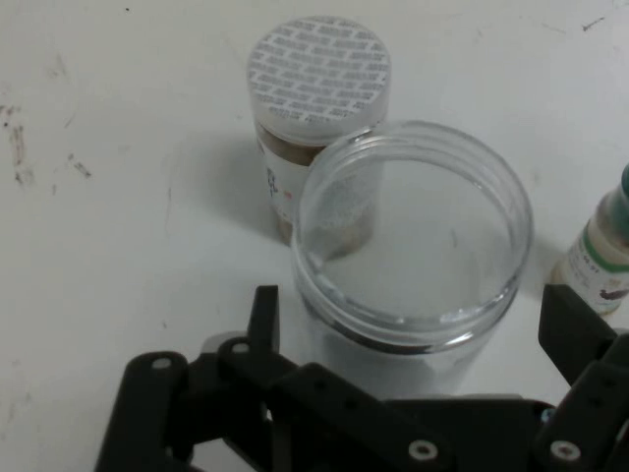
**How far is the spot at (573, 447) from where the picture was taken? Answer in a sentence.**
The spot at (573, 447) lies at roughly 9.7 cm from the camera.

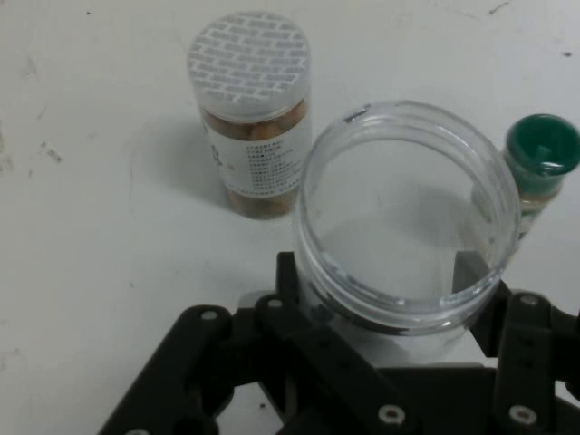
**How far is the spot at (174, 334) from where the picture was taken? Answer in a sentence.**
The spot at (174, 334) lies at roughly 13.2 cm from the camera.

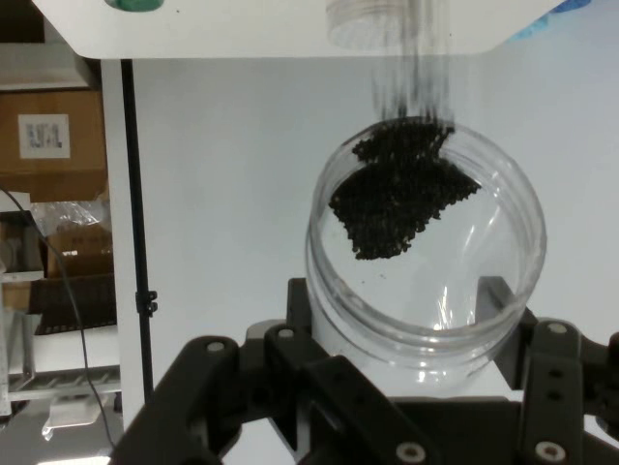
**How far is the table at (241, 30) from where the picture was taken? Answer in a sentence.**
The table at (241, 30) lies at roughly 72.1 cm from the camera.

